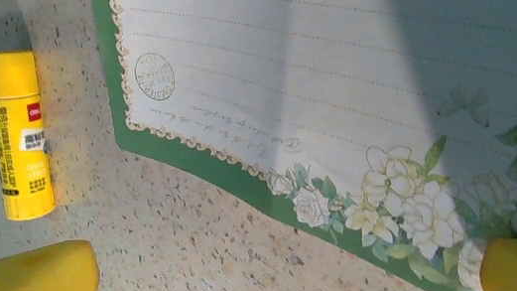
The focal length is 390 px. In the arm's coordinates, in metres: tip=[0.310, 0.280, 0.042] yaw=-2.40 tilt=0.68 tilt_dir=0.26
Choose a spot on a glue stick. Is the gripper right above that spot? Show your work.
Glue stick: at (8, 72)
Where the gripper would land: (347, 215)
Gap right in the picture ≈ -0.191 m
Gap up in the picture ≈ 0.040 m
Picture right, in the arm's axes = (cos(yaw), sin(yaw)) = (cos(-2.40), sin(-2.40)) = (-0.737, -0.675)
Picture up, in the arm's axes = (-sin(yaw), cos(yaw)) = (0.675, -0.737)
Move = gap right · picture right + gap up · picture up = -0.191 · (-0.737, -0.675) + 0.040 · (0.675, -0.737) = (0.168, 0.099) m
New position = tip + move = (0.310, 0.280) + (0.168, 0.099) = (0.478, 0.379) m
Distance to move = √(0.168² + 0.099²) = 0.195 m
Lined up (within 0.02 m)? 0.195 ≥ 0.02, so no
